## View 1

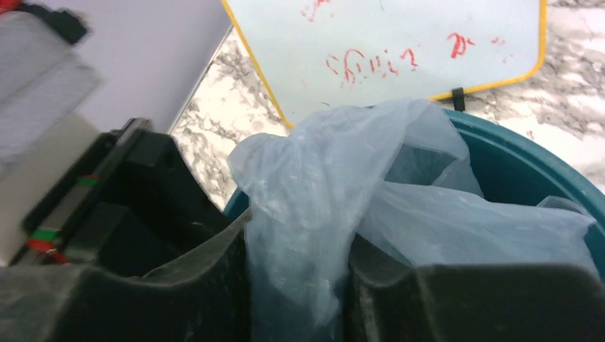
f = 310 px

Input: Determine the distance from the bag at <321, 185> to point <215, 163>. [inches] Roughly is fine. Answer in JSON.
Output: {"result_in": 21}
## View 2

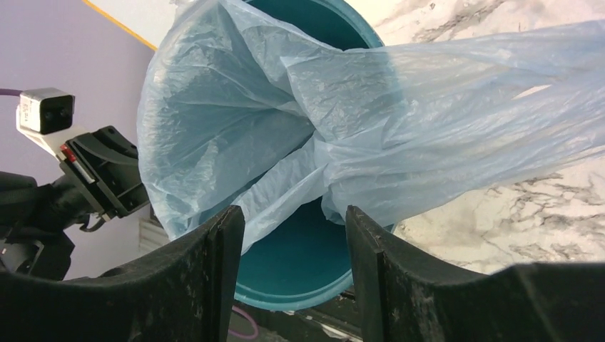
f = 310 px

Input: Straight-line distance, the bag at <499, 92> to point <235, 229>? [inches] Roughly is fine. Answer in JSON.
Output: {"result_in": 5}
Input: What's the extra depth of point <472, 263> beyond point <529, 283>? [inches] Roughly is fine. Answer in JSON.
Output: {"result_in": 15}
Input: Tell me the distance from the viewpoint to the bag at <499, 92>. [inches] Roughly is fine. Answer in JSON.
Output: {"result_in": 6}
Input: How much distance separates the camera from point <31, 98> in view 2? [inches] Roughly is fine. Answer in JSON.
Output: {"result_in": 12}
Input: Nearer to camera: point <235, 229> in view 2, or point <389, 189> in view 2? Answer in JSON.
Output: {"result": "point <235, 229> in view 2"}
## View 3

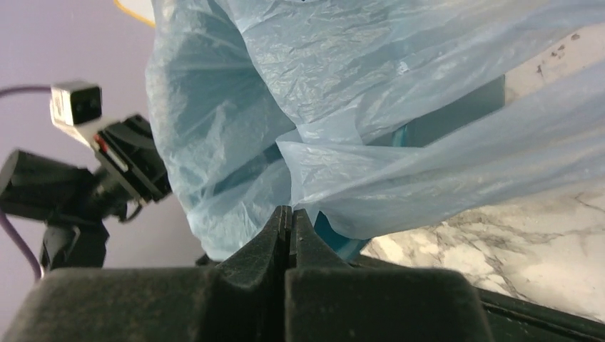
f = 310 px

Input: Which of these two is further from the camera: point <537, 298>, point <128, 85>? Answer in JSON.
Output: {"result": "point <128, 85>"}
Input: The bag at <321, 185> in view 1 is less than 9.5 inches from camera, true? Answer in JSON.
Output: {"result": true}
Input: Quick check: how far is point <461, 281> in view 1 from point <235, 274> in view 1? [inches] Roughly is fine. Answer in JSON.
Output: {"result_in": 3}
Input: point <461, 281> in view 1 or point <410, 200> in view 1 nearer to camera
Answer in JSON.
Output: {"result": "point <461, 281> in view 1"}
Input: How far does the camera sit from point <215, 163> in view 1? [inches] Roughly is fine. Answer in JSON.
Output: {"result_in": 24}
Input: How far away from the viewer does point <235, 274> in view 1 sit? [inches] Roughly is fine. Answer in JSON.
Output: {"result_in": 4}
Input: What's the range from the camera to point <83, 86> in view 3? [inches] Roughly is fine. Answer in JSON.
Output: {"result_in": 13}
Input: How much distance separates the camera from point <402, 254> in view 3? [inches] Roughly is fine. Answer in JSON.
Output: {"result_in": 18}
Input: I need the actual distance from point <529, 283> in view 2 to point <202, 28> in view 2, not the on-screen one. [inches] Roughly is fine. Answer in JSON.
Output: {"result_in": 10}
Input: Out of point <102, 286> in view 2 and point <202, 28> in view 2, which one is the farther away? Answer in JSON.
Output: {"result": "point <202, 28> in view 2"}
